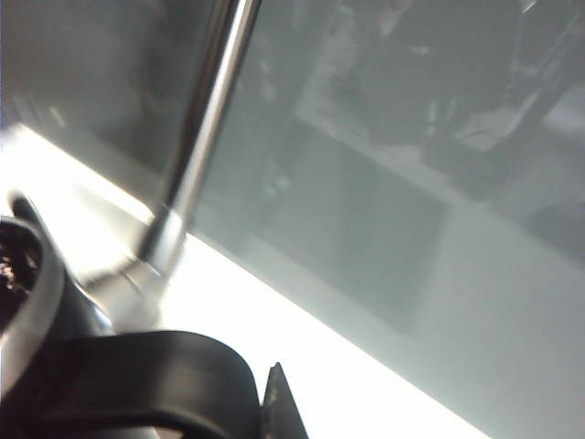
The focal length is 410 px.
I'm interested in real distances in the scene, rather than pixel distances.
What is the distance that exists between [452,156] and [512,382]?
19.9 centimetres

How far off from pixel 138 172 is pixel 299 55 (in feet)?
0.646

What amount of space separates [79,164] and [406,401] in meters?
0.391

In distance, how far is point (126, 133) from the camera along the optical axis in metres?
0.384

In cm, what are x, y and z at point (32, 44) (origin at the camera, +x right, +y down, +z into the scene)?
(-24.1, -15.8, 37.8)

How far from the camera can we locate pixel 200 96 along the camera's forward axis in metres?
0.252

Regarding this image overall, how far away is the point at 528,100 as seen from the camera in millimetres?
258

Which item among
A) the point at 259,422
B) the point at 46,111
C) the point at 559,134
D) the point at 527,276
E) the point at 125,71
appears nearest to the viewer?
the point at 259,422

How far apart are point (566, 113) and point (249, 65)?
0.216 meters

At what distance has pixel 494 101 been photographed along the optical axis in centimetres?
26.5

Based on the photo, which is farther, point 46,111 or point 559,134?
point 46,111

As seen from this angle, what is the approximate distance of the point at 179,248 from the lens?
322 mm

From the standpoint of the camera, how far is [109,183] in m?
0.419

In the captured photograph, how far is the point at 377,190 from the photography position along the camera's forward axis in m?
0.321

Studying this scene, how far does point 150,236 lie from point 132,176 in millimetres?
116

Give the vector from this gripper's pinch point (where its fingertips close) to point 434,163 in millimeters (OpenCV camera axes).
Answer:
(106, -76, 200)

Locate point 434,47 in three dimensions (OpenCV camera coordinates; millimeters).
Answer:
(87, -109, 266)

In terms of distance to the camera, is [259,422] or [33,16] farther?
[33,16]

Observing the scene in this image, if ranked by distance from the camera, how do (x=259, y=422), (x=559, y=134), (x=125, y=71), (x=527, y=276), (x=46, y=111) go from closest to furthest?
(x=259, y=422)
(x=559, y=134)
(x=527, y=276)
(x=125, y=71)
(x=46, y=111)

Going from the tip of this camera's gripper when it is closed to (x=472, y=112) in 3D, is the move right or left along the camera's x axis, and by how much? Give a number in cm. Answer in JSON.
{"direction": "right", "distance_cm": 12.3}

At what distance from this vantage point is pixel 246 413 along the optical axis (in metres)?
0.074

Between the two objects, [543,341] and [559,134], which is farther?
[543,341]

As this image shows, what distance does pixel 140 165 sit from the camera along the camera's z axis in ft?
1.295

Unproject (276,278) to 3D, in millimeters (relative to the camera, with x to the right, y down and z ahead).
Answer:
(-20, 58, 397)

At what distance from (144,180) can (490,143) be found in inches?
11.86

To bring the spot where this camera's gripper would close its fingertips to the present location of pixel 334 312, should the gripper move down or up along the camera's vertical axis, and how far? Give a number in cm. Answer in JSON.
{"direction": "down", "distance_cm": 5.1}

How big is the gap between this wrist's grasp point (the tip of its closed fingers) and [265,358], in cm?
32.2
